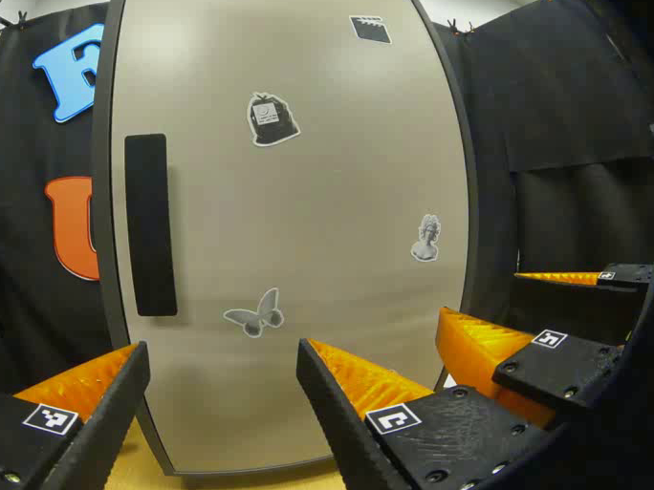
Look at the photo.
whether the tall black handle located at [150, 225] is farther from the viewer than the cabinet located at [281, 246]
True or false?
False

the depth at pixel [289, 36]? Use inches.
8.8 inches

How far back from the lens is pixel [199, 57]? Use inches.
7.7 inches

whats closer to the camera pixel [355, 414] or pixel [490, 235]
Pixel [355, 414]

Camera distance of pixel [488, 235]? Use inches.
35.5 inches

Looking at this photo, what's the depth of pixel [424, 326]? Use inches.
12.8 inches

